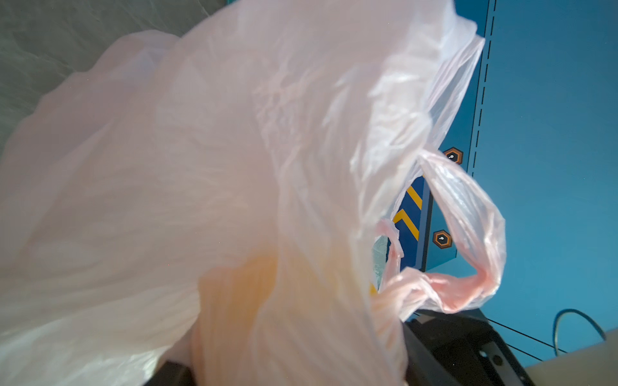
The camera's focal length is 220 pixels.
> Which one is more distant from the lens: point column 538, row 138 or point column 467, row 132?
Point column 467, row 132.
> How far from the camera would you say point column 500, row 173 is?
Approximately 47.4 centimetres.
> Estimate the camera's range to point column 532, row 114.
Approximately 43.3 centimetres.
